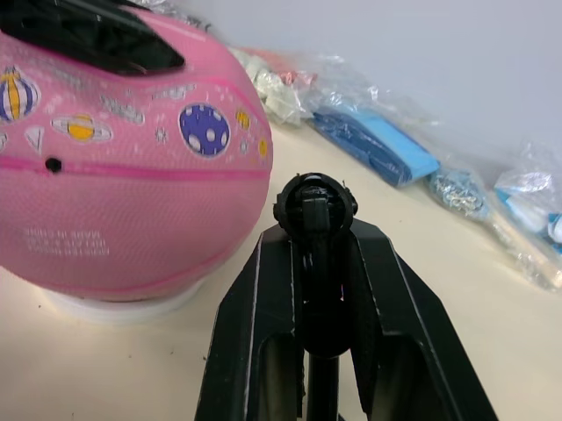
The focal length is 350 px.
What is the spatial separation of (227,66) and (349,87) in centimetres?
48.3

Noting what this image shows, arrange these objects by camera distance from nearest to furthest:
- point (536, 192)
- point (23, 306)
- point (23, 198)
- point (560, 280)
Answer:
point (23, 198), point (23, 306), point (560, 280), point (536, 192)

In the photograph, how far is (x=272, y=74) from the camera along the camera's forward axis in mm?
552

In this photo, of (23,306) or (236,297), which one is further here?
(23,306)

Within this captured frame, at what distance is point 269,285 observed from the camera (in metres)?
0.068

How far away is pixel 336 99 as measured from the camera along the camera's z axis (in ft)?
1.863

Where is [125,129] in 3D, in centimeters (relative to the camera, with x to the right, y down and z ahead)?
(-6.2, -3.1, 13.6)

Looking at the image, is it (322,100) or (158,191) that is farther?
(322,100)

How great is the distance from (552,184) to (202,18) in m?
0.793

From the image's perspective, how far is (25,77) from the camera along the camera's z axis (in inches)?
5.18

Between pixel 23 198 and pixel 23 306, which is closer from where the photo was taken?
pixel 23 198

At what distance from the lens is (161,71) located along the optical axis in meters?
0.161

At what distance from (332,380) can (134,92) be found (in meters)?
0.136

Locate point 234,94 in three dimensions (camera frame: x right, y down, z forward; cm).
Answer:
(-2.3, -5.7, 17.3)

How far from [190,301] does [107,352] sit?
0.205ft

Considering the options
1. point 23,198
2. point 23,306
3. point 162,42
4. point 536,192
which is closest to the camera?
point 23,198

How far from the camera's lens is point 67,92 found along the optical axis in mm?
134

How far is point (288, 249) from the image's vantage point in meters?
0.079

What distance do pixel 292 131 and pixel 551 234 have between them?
390 mm

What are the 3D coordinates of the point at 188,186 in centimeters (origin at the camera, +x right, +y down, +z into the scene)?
(-4.0, -0.9, 15.1)

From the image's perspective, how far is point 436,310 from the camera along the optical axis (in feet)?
0.205

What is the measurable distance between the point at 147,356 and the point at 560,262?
18.95 inches

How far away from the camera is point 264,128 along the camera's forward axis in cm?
19.6
